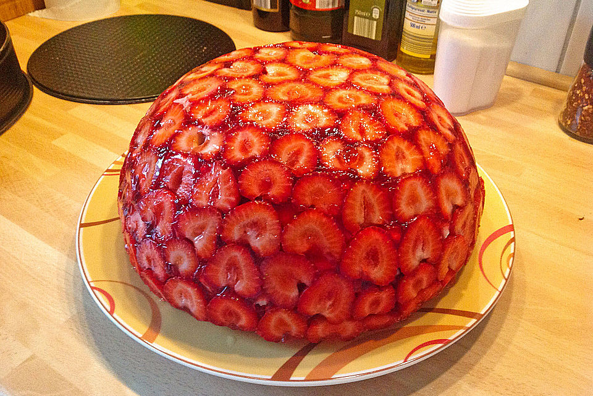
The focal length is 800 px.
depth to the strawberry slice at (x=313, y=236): 50.4 centimeters.
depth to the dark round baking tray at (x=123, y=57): 98.2 centimeters.
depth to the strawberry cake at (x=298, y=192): 50.4 centimeters.
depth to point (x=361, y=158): 51.3 centimeters.
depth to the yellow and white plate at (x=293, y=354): 51.8 centimeters.
